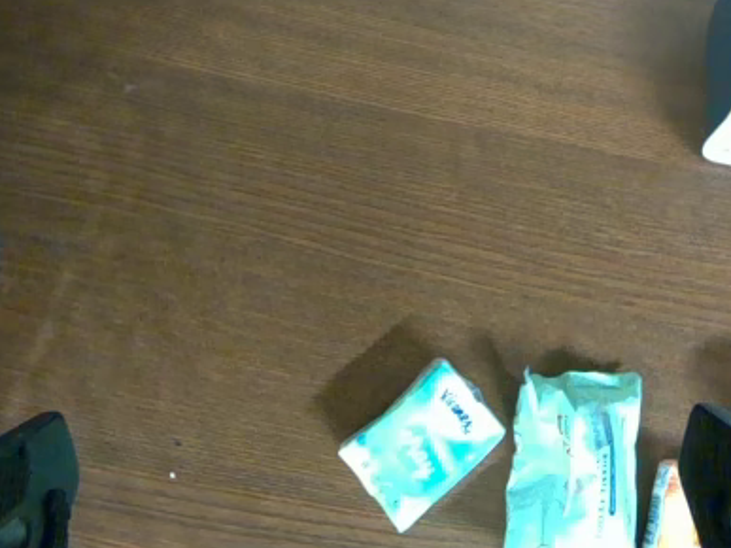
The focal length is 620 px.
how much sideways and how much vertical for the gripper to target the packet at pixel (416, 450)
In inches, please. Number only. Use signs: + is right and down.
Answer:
[0.7, 6.7]
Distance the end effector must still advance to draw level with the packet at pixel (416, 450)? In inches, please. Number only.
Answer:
6.4
